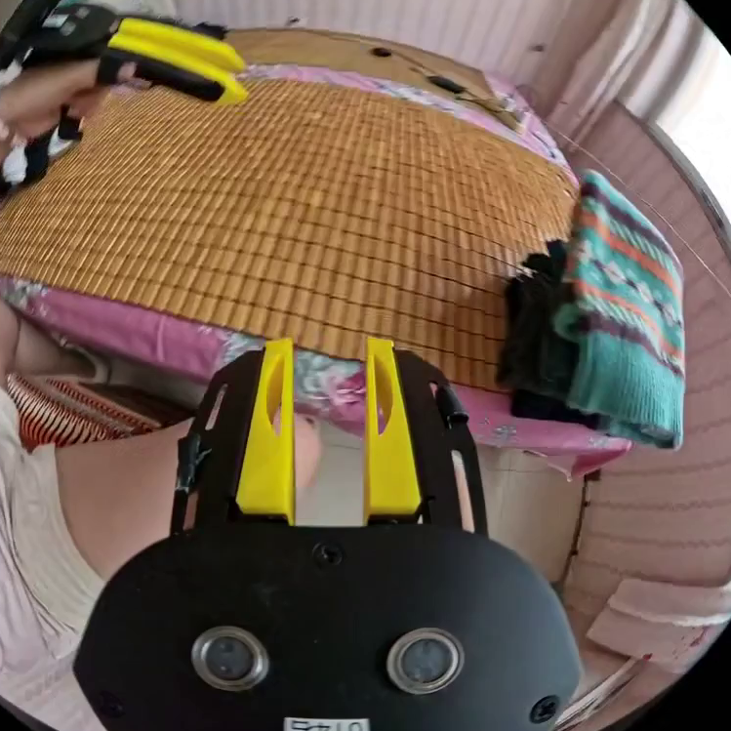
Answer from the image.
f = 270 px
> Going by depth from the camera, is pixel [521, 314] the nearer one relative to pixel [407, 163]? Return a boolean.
True
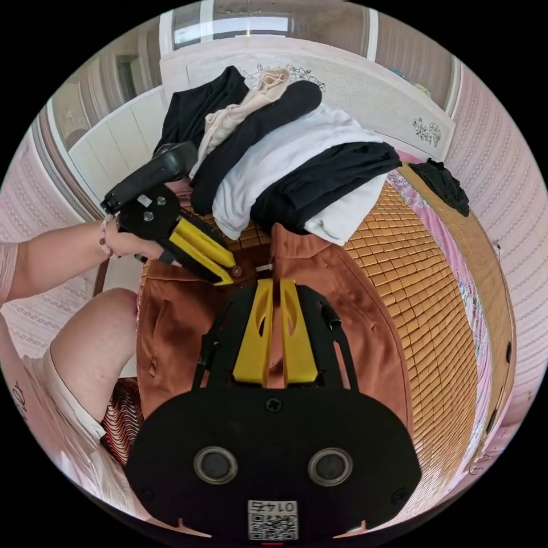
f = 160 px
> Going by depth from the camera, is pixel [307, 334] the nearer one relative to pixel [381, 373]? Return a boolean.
True
